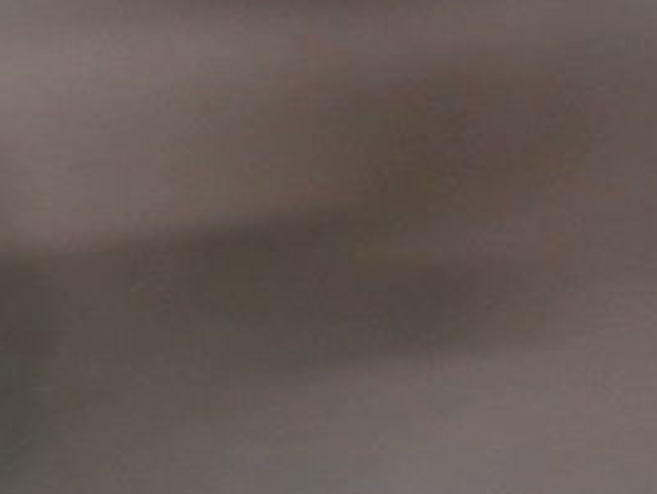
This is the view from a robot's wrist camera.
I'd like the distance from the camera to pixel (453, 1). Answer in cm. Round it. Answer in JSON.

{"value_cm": 23}

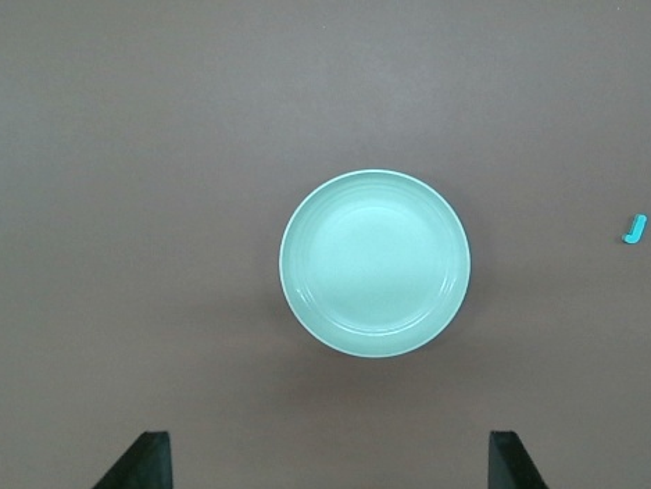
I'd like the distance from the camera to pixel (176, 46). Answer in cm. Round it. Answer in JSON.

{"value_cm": 56}

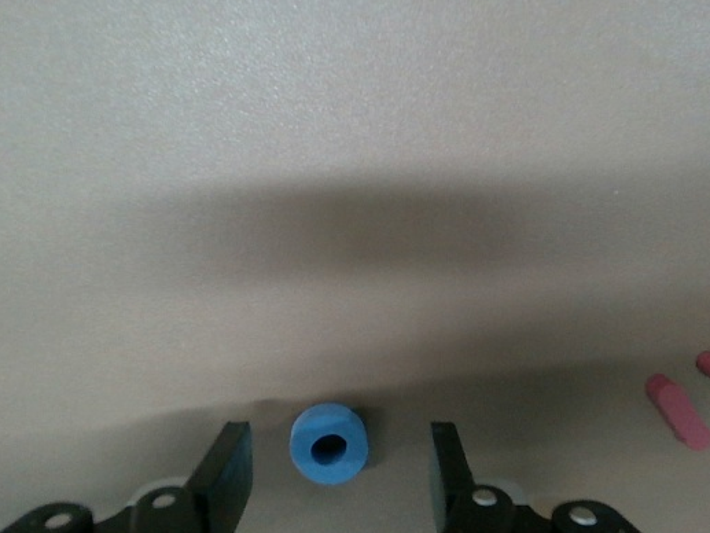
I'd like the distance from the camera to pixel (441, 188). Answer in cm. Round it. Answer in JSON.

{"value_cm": 16}

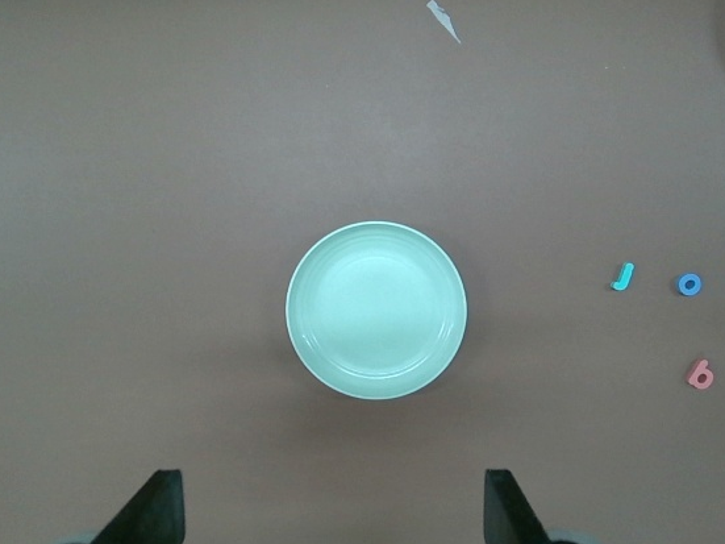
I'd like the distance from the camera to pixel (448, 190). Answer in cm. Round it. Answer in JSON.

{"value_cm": 57}

